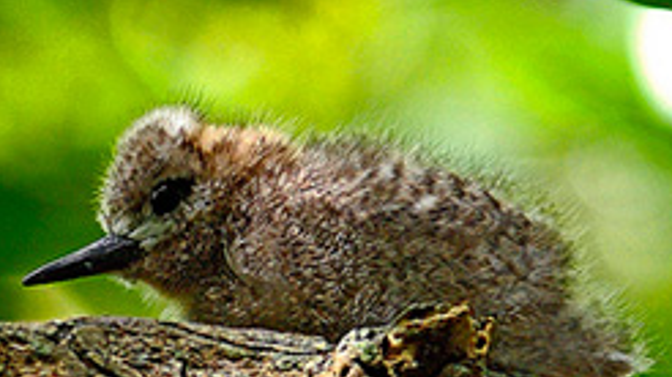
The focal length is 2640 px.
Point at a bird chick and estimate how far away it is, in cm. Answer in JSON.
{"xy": [334, 244], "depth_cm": 49.0}
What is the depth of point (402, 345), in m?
0.376
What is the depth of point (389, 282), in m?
0.485
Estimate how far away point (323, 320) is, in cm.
48.8
